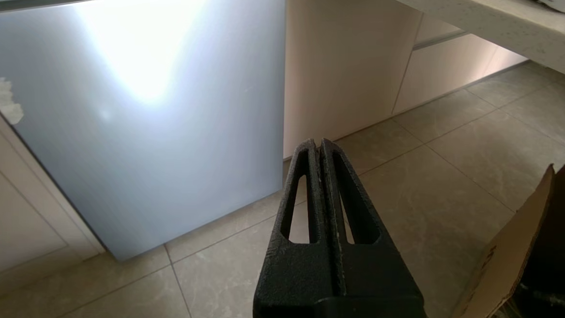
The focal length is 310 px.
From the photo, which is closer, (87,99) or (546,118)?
(87,99)

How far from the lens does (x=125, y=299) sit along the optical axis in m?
0.968

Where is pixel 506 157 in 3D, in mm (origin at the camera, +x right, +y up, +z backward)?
(1009, 7, -1396)

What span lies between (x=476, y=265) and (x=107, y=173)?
3.803ft

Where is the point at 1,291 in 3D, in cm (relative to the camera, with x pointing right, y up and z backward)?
(-83.2, -39.5, -96.6)

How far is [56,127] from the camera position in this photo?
663 millimetres

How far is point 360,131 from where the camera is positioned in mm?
1516

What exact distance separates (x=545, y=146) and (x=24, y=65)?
6.267 feet

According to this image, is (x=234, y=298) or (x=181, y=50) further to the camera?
(x=234, y=298)

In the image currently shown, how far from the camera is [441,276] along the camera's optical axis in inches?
40.14

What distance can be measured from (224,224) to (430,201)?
0.796 metres

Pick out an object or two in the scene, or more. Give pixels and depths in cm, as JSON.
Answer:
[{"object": "bottom door", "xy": [140, 119], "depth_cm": 74.6}]

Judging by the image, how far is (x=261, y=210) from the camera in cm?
119.7

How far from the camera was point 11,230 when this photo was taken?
855 mm

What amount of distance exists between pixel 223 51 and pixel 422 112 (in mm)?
1239

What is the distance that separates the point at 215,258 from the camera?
1062 mm

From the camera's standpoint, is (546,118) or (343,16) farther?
(546,118)

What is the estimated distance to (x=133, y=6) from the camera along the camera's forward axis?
598 millimetres
